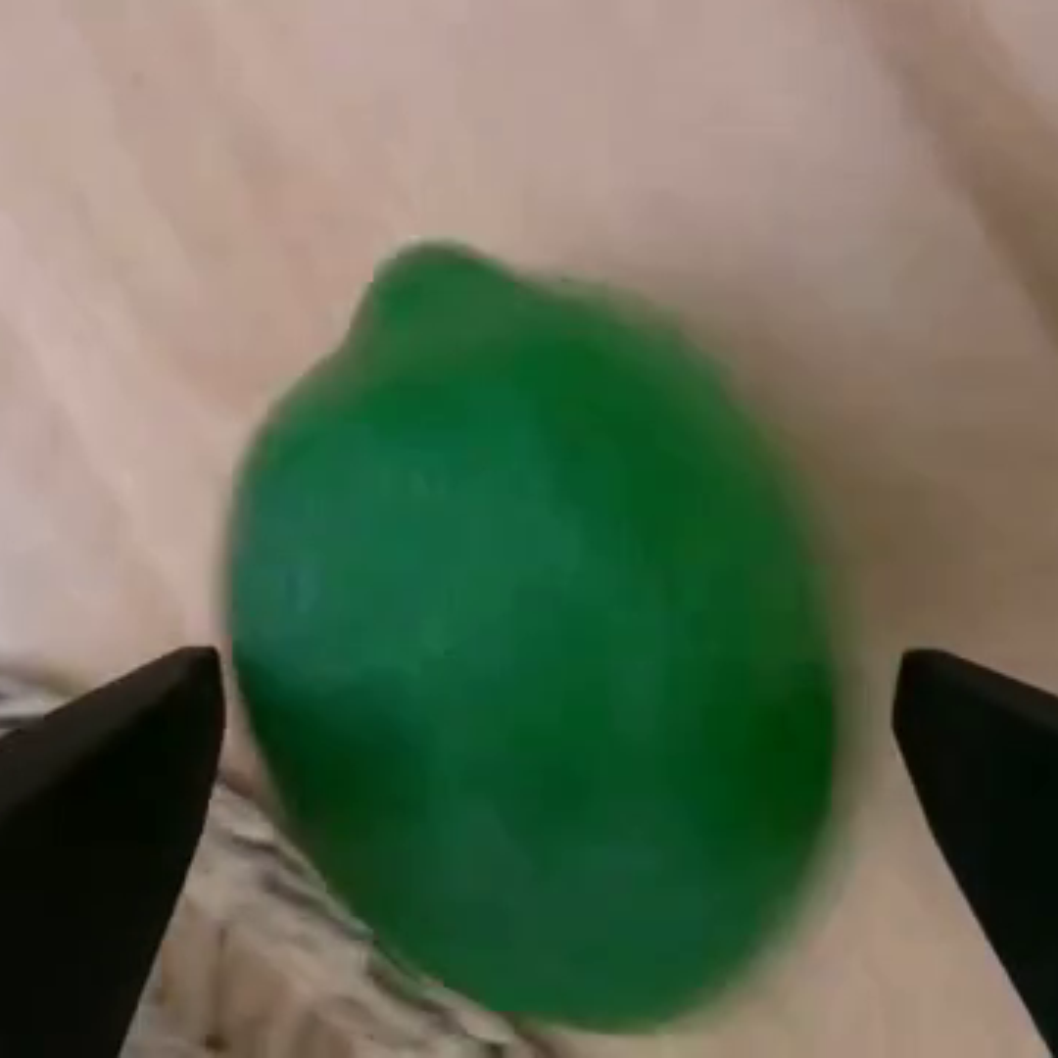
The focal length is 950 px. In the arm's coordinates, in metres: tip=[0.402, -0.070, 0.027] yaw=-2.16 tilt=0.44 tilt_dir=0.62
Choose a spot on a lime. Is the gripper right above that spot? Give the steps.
Lime: pixel (527, 630)
Where the gripper would land: (562, 703)
Error right in the picture ~ 0.003 m
Error up in the picture ~ 0.015 m
Picture right, in the arm's axes = (cos(yaw), sin(yaw)) = (cos(-2.16), sin(-2.16)) = (-0.556, -0.831)
Picture up, in the arm's axes = (-sin(yaw), cos(yaw)) = (0.831, -0.556)
Move = error right * picture right + error up * picture up = 0.003 * (-0.556, -0.831) + 0.015 * (0.831, -0.556) = (0.011, -0.011) m
Goal = tip + move = (0.402, -0.070) + (0.011, -0.011) = (0.413, -0.081) m
Distance to move = sqrt(0.011**2 + (-0.011)**2) = 0.016 m
Lined up (within 0.02 m)? 0.016 < 0.02, so yes
